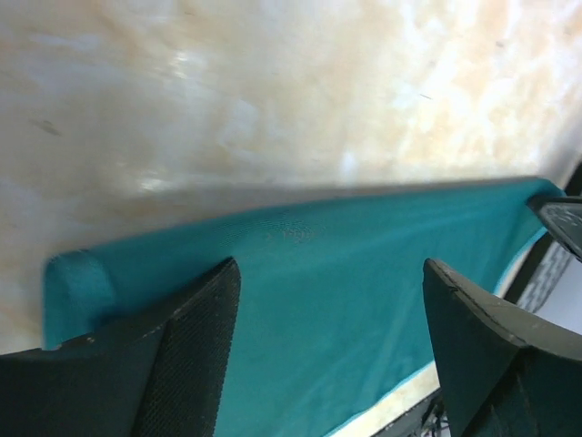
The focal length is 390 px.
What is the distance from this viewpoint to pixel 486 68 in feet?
0.71

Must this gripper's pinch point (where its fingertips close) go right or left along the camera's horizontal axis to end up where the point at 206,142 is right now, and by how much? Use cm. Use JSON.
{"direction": "left", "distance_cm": 4.3}

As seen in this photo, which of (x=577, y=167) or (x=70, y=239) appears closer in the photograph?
(x=70, y=239)

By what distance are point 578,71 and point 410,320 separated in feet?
0.86

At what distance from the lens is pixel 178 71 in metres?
0.12

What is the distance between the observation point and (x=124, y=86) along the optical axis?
0.11 meters

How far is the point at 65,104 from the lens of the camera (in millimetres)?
102

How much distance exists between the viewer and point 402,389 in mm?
434

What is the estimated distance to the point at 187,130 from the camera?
0.12m

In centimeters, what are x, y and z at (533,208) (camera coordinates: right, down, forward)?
(25.2, -1.1, 38.3)

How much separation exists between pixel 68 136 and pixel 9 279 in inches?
1.71

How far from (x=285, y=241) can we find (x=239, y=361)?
0.07m

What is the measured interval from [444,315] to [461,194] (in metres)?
0.18

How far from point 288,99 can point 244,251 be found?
2.42 inches

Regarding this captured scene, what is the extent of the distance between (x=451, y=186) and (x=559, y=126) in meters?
0.18

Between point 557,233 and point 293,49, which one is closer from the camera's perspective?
point 293,49

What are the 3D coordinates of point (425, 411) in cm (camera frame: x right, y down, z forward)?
(20.0, 28.9, 56.6)

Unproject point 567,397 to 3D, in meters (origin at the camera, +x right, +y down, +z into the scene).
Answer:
(0.042, 0.027, 0.054)

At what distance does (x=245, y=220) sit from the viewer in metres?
0.16

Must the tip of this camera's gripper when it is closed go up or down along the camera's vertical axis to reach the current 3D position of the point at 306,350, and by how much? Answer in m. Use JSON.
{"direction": "down", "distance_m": 0.062}

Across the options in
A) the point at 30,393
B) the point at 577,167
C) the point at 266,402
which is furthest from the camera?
the point at 577,167

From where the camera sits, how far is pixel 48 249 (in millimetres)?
117

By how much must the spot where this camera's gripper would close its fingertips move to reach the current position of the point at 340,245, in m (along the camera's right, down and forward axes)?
(0.011, -0.005, 0.057)

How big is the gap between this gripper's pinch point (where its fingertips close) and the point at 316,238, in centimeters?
4.2

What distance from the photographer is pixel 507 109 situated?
26.0cm

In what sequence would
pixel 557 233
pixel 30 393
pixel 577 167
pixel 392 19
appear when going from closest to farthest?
pixel 30 393 → pixel 392 19 → pixel 557 233 → pixel 577 167

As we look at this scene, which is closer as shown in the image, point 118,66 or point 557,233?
point 118,66
